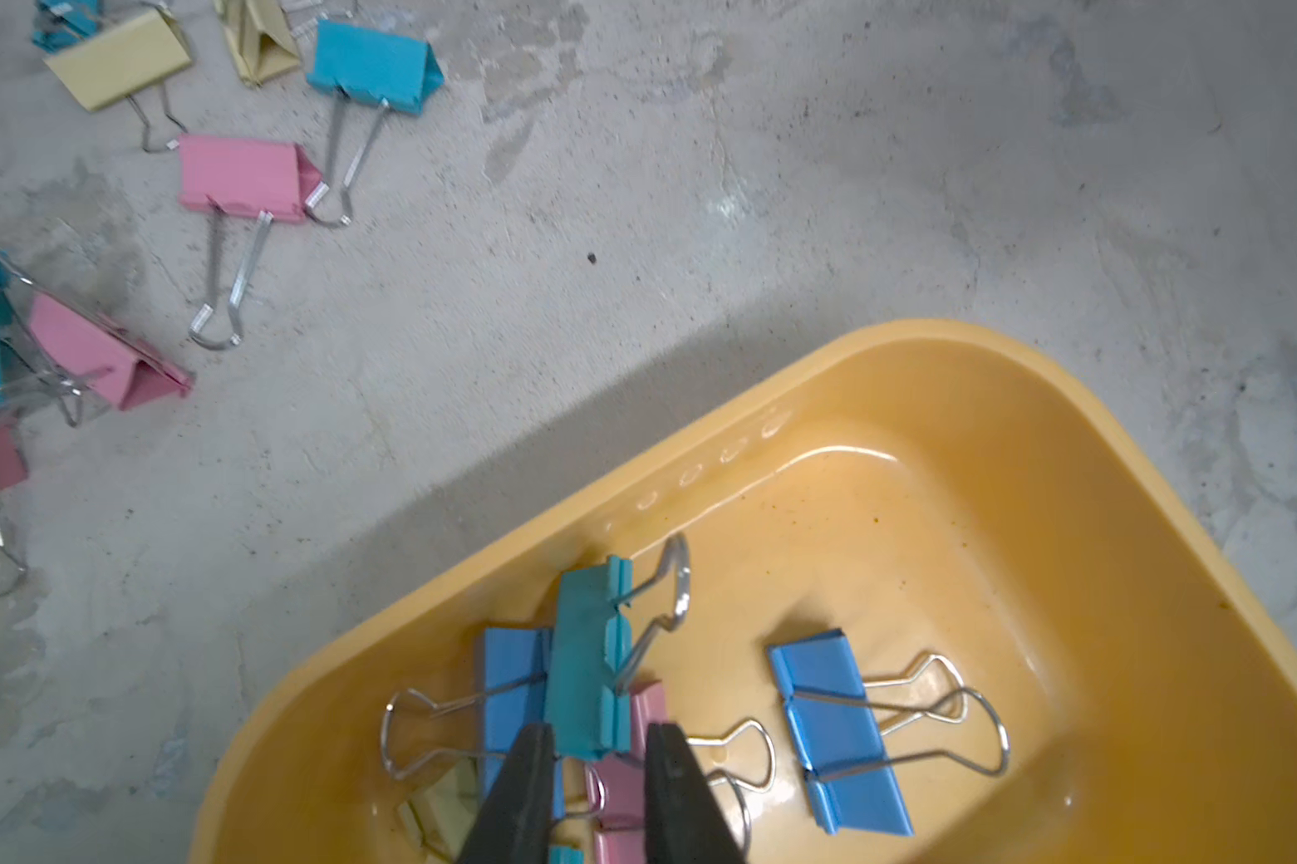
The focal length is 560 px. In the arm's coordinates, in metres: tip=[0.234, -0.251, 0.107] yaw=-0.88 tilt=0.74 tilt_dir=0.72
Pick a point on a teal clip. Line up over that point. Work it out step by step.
Teal clip: at (587, 708)
Where the gripper would land: (609, 699)
Error right in the image ≈ -0.005 m
Error up in the image ≈ -0.002 m
Image right, in the arm's axes = (cos(yaw), sin(yaw)) = (cos(-0.88), sin(-0.88)) = (0.637, -0.771)
Image up, in the arm's axes = (-sin(yaw), cos(yaw)) = (0.771, 0.637)
Move = error right × image right + error up × image up = -0.005 × (0.637, -0.771) + (-0.002) × (0.771, 0.637) = (-0.005, 0.003) m
Goal = tip + move = (0.234, -0.251) + (-0.005, 0.003) = (0.229, -0.248) m
Length of the move = √((-0.005)² + 0.003²) = 0.006 m
Lined up to begin with (within 0.02 m)? 0.006 < 0.02, so yes
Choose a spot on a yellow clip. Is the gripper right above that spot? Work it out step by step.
Yellow clip: at (122, 61)
Where the gripper would land: (609, 699)
Error right in the image ≈ -0.211 m
Error up in the image ≈ 0.236 m
Image right, in the arm's axes = (cos(yaw), sin(yaw)) = (cos(-0.88), sin(-0.88)) = (0.637, -0.771)
Image up, in the arm's axes = (-sin(yaw), cos(yaw)) = (0.771, 0.637)
Move = error right × image right + error up × image up = -0.211 × (0.637, -0.771) + 0.236 × (0.771, 0.637) = (0.048, 0.313) m
Goal = tip + move = (0.234, -0.251) + (0.048, 0.313) = (0.282, 0.062) m
Length of the move = √(0.048² + 0.313²) = 0.317 m
Lined up (within 0.02 m)? 0.317 ≥ 0.02, so no
